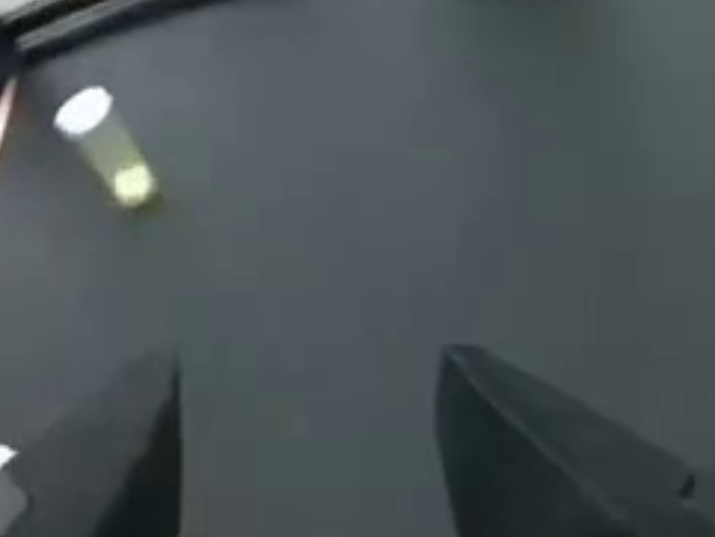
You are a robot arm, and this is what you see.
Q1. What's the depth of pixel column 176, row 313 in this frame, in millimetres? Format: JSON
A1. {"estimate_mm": 428}

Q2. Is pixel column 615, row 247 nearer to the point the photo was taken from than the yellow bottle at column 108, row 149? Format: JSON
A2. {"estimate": true}

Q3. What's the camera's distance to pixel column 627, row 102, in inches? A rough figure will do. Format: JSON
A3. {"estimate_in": 16}

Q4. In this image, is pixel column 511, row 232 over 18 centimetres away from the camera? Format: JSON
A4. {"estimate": true}

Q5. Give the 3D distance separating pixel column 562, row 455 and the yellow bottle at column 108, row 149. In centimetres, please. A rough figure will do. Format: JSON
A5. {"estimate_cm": 42}

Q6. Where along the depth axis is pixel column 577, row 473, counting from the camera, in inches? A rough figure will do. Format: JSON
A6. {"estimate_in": 3}

